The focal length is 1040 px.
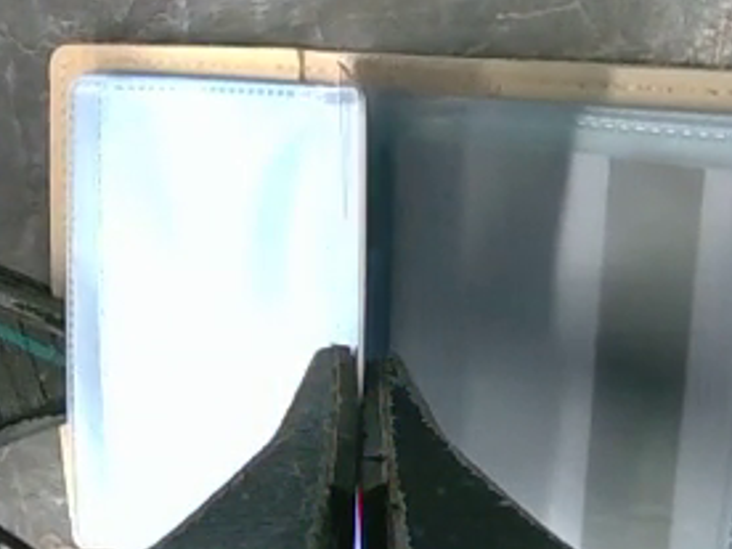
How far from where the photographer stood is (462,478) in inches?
3.86

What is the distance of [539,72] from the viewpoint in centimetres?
15.3

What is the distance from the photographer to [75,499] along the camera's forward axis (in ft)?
0.687

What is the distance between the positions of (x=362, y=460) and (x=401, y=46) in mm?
84

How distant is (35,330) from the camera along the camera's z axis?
8.02 inches

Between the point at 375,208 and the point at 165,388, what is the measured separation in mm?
54

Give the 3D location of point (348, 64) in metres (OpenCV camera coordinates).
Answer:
(-0.003, -0.035, 0.174)

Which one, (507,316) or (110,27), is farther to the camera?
(110,27)

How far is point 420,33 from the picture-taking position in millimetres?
164

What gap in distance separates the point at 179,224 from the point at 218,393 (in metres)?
0.032

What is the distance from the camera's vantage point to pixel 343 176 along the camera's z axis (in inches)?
6.64

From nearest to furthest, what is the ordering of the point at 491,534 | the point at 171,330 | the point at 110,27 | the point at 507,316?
the point at 491,534
the point at 507,316
the point at 171,330
the point at 110,27

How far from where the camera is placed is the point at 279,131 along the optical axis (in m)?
0.173

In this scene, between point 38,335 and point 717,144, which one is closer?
point 717,144

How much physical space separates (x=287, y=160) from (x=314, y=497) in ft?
0.292

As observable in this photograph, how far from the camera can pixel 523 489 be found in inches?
6.55

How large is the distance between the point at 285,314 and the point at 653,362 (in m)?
0.063

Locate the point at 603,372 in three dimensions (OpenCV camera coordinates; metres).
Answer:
(0.035, 0.015, 0.155)

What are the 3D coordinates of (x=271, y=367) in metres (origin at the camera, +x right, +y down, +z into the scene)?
(-0.017, 0.016, 0.183)

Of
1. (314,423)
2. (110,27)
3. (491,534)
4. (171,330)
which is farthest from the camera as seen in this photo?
(110,27)

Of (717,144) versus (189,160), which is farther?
(189,160)

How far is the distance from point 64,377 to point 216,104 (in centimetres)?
6.6

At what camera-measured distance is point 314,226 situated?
0.567 feet
